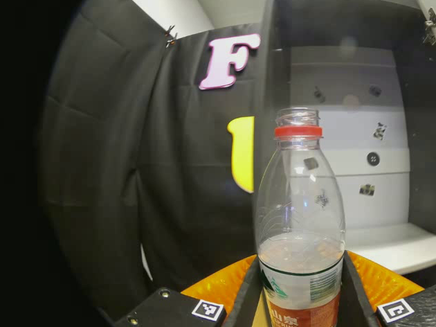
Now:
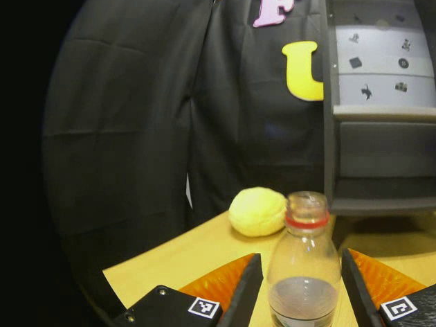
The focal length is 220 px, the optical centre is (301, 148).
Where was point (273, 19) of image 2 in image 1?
[221, 80]
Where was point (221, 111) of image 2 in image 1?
[166, 193]
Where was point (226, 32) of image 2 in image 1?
[172, 92]
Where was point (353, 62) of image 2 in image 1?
[308, 162]
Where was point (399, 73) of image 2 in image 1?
[367, 172]
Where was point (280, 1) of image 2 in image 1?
[232, 55]
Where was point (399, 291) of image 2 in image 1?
on the gripper
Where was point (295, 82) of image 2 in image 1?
[241, 172]
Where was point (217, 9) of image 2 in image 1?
[167, 58]
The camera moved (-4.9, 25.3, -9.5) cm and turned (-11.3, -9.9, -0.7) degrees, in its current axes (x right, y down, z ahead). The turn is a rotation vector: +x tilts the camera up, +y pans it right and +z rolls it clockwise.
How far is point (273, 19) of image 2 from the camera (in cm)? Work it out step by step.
In image 1: (221, 80)
Lens distortion: too large to triangulate
Depth by eye ~ 98.6 cm
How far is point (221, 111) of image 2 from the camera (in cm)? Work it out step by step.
In image 1: (166, 193)
Lens distortion: too large to triangulate
Depth by eye ~ 103.0 cm
